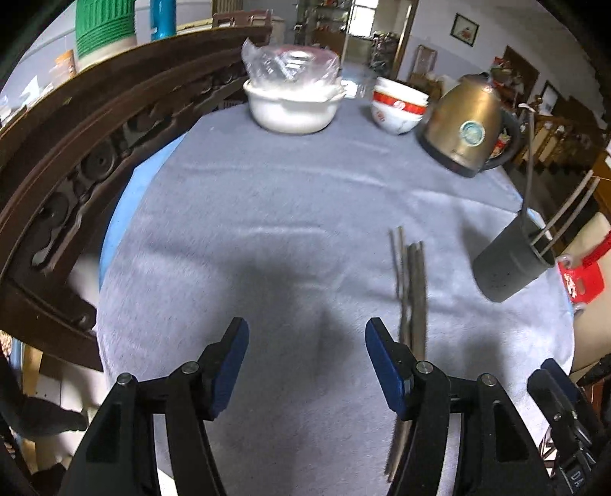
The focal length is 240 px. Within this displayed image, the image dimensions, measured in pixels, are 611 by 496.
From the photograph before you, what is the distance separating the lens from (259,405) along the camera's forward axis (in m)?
0.161

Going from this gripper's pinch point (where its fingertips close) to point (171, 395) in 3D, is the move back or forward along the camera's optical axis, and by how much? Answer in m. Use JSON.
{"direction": "back", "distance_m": 0.075}

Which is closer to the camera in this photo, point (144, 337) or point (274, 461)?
point (274, 461)

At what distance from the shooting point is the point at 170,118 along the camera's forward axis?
0.337 metres

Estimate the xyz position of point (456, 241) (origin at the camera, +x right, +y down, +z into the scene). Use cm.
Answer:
(21.6, -2.9, 28.3)

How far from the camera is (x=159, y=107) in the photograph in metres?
0.289

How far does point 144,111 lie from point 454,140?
564 mm

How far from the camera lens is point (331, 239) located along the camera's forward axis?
0.255 meters

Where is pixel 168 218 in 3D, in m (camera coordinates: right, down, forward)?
(-0.164, -0.052, 0.245)

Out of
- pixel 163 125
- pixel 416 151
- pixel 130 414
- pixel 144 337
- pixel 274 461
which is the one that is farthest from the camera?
pixel 416 151

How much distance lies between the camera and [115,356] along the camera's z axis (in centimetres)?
15.5

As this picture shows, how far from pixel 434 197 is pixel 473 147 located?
0.554ft

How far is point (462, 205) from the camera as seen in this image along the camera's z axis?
33.1 cm

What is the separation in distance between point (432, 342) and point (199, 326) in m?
0.225

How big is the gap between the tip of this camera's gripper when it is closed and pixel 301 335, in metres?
0.072

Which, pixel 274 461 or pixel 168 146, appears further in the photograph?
pixel 168 146

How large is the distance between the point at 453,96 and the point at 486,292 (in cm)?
37.0

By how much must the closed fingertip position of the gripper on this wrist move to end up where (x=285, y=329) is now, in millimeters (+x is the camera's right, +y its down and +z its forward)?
(-16, 24, 67)

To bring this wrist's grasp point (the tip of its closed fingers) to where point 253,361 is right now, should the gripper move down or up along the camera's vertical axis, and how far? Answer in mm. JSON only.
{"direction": "down", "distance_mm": 48}

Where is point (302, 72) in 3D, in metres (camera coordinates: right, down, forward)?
(-0.003, -0.287, 0.269)

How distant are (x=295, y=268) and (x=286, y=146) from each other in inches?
8.97

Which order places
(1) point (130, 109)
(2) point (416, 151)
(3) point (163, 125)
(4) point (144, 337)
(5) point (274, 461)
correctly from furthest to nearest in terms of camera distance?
(2) point (416, 151) > (3) point (163, 125) > (1) point (130, 109) > (4) point (144, 337) > (5) point (274, 461)

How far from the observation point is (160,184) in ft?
0.895

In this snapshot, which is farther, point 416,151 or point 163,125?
point 416,151

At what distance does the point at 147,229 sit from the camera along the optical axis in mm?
233

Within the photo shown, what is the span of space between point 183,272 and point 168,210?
9.6cm

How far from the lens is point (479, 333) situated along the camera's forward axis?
0.694ft
